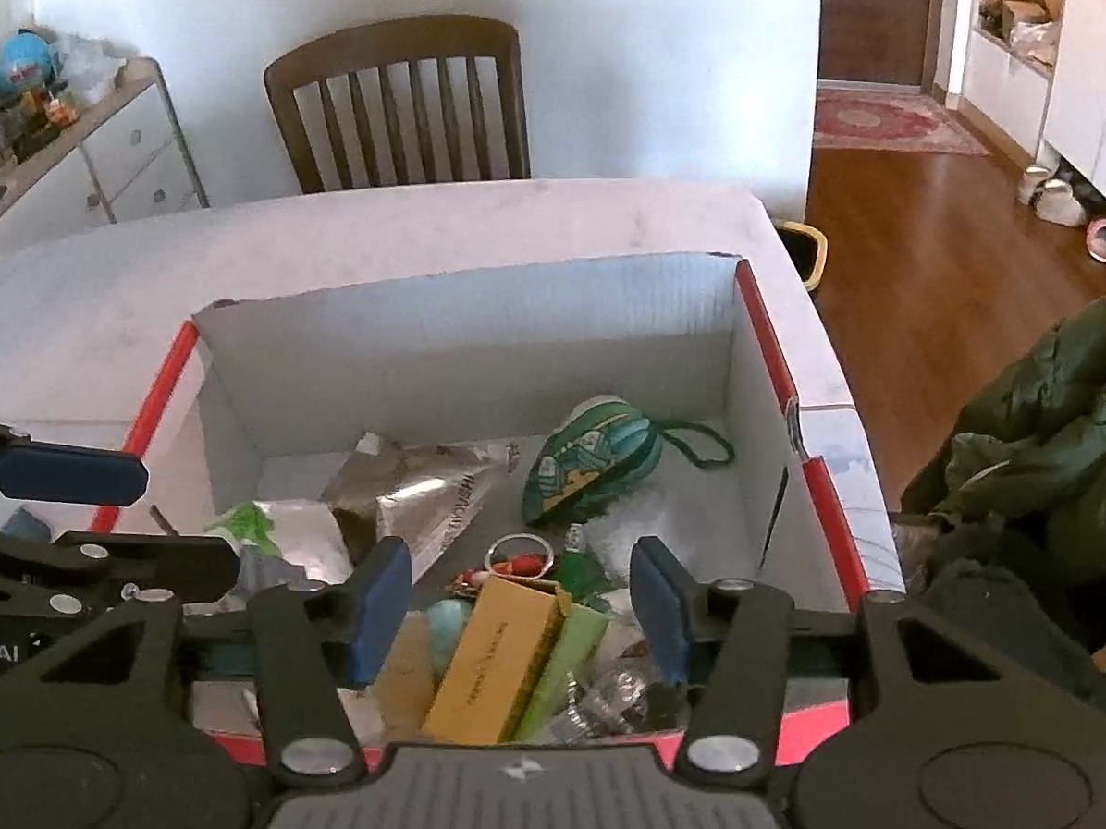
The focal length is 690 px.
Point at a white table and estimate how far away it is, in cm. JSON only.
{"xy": [436, 251], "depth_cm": 53.4}
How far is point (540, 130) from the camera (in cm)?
126.8
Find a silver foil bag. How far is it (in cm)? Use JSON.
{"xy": [425, 492], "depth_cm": 31.4}
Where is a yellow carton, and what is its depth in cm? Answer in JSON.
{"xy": [502, 656], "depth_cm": 24.9}
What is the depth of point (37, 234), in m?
0.869
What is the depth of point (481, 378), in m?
0.350
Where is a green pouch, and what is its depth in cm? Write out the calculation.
Position in the image: (594, 459)
Opposite edges: (593, 397), (632, 491)
Apparent size = sqrt((632 - 593)**2 + (491 - 397)**2) = 102 px
Physical size ~ 4.6 cm
Distance = focal length * physical size / apparent size = 690 * 4.6 / 102 = 31.1 cm
